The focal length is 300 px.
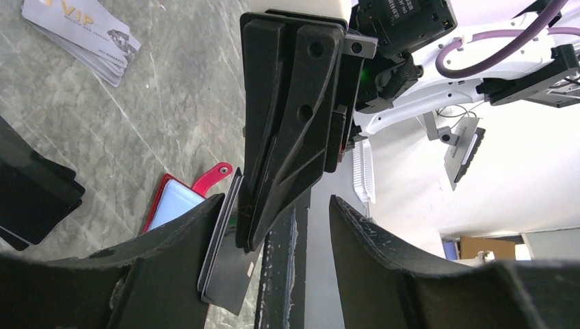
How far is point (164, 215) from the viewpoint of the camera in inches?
11.64

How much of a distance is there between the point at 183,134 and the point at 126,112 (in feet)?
0.240

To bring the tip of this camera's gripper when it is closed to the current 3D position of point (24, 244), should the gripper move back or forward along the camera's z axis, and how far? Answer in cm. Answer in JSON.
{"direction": "forward", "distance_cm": 5.3}

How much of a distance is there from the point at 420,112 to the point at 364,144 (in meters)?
0.589

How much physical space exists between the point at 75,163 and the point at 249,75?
183mm

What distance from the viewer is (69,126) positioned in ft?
0.813

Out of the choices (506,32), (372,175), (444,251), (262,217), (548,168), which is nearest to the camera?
(262,217)

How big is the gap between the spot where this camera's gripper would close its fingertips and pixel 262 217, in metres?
0.020

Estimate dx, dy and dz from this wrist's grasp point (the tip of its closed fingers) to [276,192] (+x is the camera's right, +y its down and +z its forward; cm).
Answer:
(-0.1, -0.2, 2.5)

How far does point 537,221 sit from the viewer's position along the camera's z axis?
6.638 feet

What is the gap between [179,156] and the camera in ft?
1.135

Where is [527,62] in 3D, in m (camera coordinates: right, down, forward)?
(0.271, -0.117, 0.331)

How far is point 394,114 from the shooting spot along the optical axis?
1.619ft

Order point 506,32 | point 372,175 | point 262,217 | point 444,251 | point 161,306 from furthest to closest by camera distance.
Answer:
point 444,251 → point 372,175 → point 506,32 → point 262,217 → point 161,306

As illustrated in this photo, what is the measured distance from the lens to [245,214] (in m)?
0.160

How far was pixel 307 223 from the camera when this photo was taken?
58.3 cm

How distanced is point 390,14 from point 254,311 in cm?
37.2

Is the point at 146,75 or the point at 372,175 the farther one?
the point at 372,175

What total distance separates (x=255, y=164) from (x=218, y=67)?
1.127 feet

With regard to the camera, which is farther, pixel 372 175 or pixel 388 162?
pixel 388 162

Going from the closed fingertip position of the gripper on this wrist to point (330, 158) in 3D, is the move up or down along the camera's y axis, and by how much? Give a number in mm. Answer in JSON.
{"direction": "up", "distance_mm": 23}

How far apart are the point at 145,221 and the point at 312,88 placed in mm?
223

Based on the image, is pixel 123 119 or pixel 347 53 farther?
pixel 123 119

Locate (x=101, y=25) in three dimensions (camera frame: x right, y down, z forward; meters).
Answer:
(-0.186, -0.139, 0.290)

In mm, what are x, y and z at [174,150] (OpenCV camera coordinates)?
(-133, -18, 342)

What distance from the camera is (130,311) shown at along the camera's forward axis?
6.2 cm

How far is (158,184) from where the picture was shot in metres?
0.311
